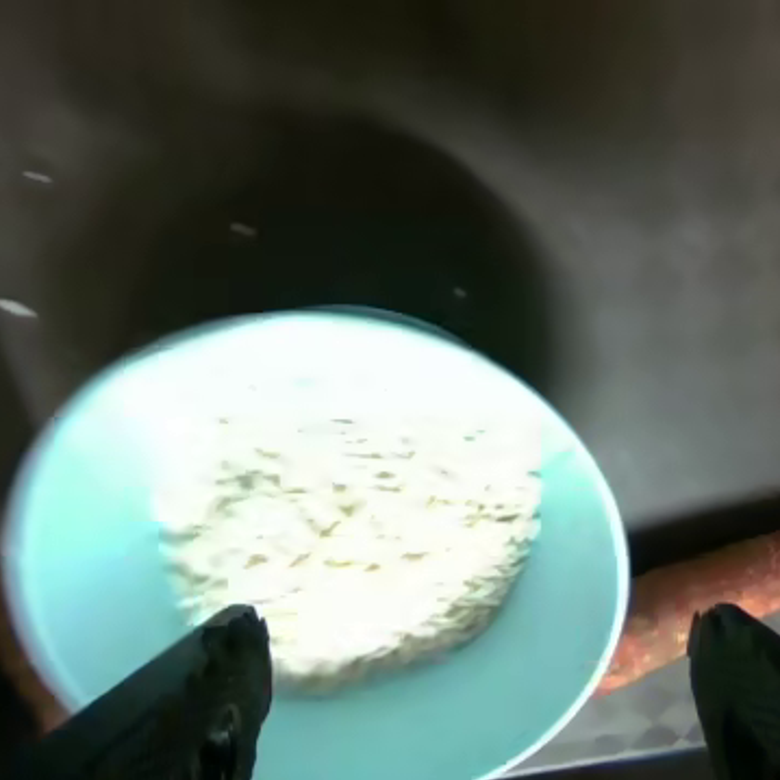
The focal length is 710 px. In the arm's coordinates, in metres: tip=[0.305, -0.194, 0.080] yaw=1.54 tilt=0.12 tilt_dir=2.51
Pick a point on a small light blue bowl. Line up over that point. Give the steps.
Small light blue bowl: at (450, 718)
Where the gripper would land: (452, 423)
Gap right in the picture ≈ -0.001 m
Gap up in the picture ≈ -0.070 m
Picture right, in the arm's axes = (cos(yaw), sin(yaw)) = (cos(1.54), sin(1.54)) = (0.031, 1.000)
Picture up, in the arm's axes = (-sin(yaw), cos(yaw)) = (-1.000, 0.031)
Move = gap right × picture right + gap up × picture up = -0.001 × (0.031, 1.000) + (-0.070) × (-1.000, 0.031) = (0.070, -0.003) m
Goal = tip + move = (0.305, -0.194) + (0.070, -0.003) = (0.375, -0.197) m
Length of the move = √(0.070² + (-0.003)²) = 0.070 m
Lined up before the move (within 0.02 m)? 0.070 ≥ 0.02, so no
